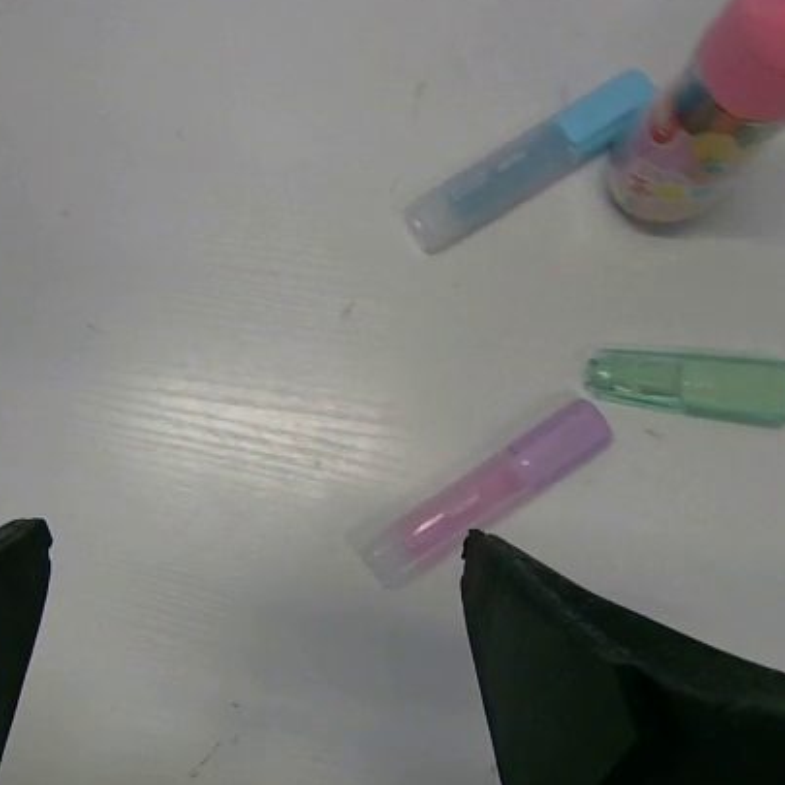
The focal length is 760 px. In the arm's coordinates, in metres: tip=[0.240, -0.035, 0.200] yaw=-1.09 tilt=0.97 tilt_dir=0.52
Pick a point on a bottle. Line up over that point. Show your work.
Bottle: pixel (782, 45)
Going straight down, the gripper lands at: (294, 533)
Offset right in the image: about 0.142 m
Offset up in the image: about 0.138 m
Image right, in the arm's axes = (cos(yaw), sin(yaw)) = (cos(-1.09), sin(-1.09)) = (0.462, -0.887)
Image up, in the arm's axes = (-sin(yaw), cos(yaw)) = (0.887, 0.462)
Move = offset right * image right + offset up * image up = 0.142 * (0.462, -0.887) + 0.138 * (0.887, 0.462) = (0.188, -0.062) m
Target = tip + move = (0.240, -0.035) + (0.188, -0.062) = (0.428, -0.097) m
Length of the move = sqrt(0.188^2 + (-0.062)^2) = 0.198 m
Lined up before moving (within 0.02 m)? 0.198 >= 0.02, so no
